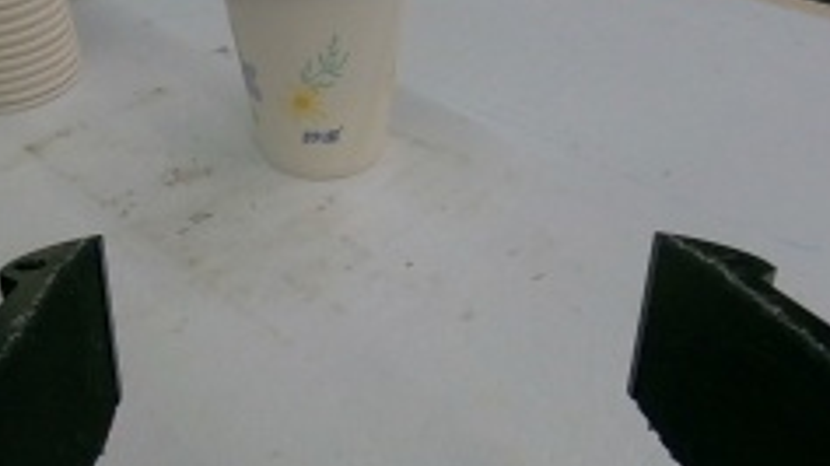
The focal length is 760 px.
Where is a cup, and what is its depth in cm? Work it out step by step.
Location: (323, 71)
Edges: (236, 47), (397, 47)
Size in the image = 397 - 236 = 161 px
Physical size ≈ 5.9 cm
Distance from the camera = focal length × physical size / size in the image = 760 × 5.9 / 161 = 27.9 cm
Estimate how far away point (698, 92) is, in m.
0.348
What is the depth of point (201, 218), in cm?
29.3
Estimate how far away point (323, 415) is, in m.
0.223
